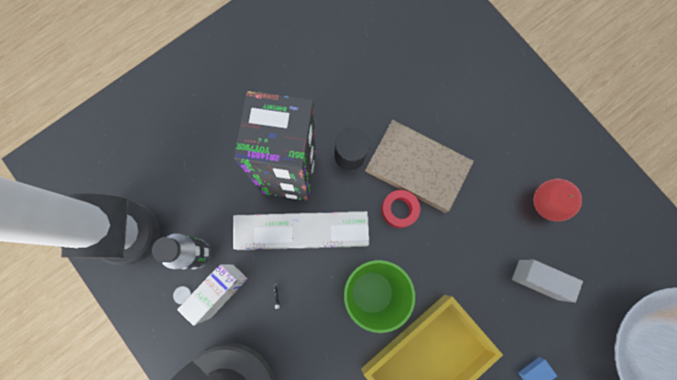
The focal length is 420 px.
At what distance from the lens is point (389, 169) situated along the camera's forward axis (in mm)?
628

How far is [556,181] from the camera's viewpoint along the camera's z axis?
61.0cm

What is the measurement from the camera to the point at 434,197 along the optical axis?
0.623m

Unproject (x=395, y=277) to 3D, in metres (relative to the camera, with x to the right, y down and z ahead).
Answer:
(0.077, 0.120, 0.578)

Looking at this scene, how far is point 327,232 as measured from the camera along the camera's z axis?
1.940 ft

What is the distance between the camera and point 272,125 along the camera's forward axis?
0.440 meters

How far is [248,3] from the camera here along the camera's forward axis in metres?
0.691

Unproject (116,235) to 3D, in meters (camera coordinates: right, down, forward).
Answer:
(-0.273, 0.056, 0.509)

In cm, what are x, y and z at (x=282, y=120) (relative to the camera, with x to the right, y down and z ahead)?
(-5.8, -7.2, 44.2)

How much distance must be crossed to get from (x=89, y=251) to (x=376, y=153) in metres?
0.398

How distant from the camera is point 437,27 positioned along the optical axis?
696 millimetres

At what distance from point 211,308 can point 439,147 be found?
391 mm

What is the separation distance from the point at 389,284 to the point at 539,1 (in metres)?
1.370

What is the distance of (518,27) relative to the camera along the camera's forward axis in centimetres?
151.8

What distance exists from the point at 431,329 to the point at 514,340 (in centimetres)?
12.0

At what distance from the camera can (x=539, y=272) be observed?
58.5 centimetres
